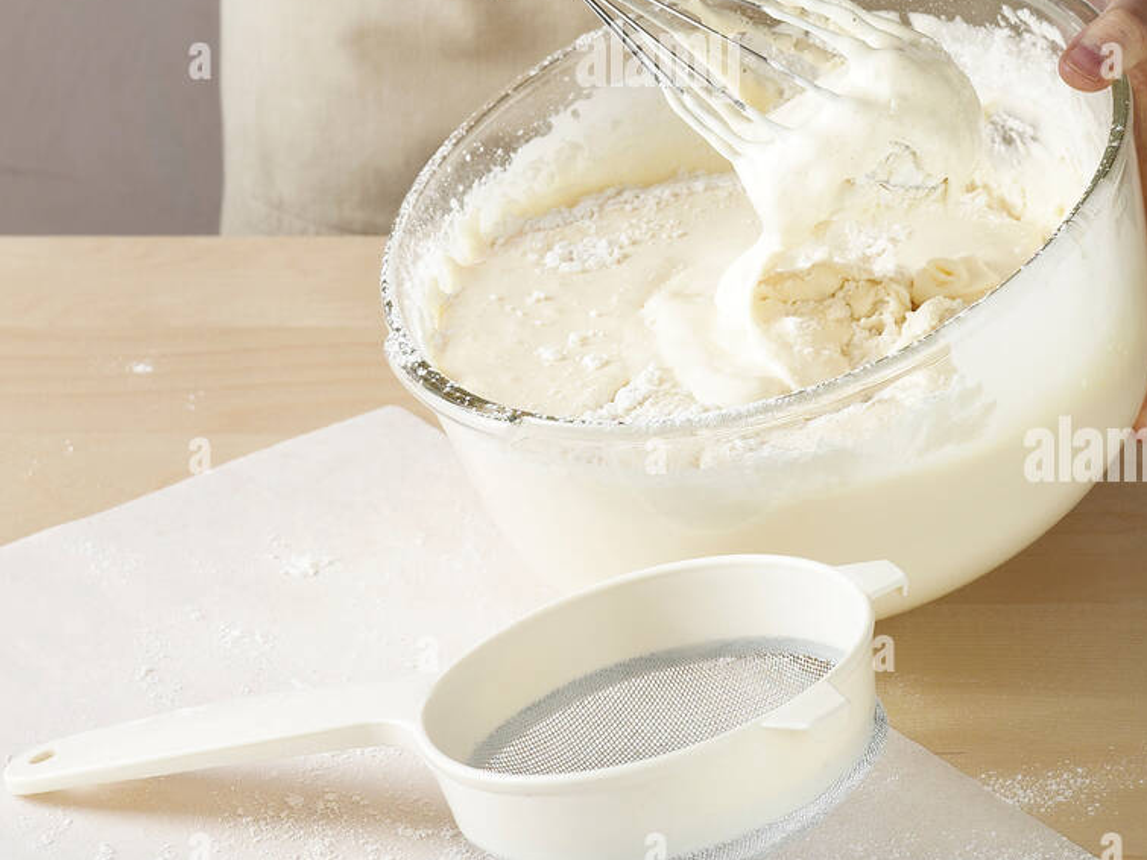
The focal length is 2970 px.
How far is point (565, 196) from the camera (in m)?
1.176
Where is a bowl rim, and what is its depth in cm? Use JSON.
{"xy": [786, 400], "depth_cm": 91.3}
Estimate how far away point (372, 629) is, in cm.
101.5
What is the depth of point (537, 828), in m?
0.840
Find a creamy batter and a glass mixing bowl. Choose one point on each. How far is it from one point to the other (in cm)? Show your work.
Creamy batter: at (764, 231), depth ≈ 106.4 cm
Glass mixing bowl: at (859, 427), depth ≈ 92.9 cm
Offset in the image plane ≈ 6.2 cm
Depth offset = 106.4 − 92.9 = 13.5 cm
Distance = √(offset in the image plane² + depth offset²) = √(6.2² + 13.5²) = 14.9 cm
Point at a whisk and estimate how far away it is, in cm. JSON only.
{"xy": [702, 31], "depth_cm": 107.0}
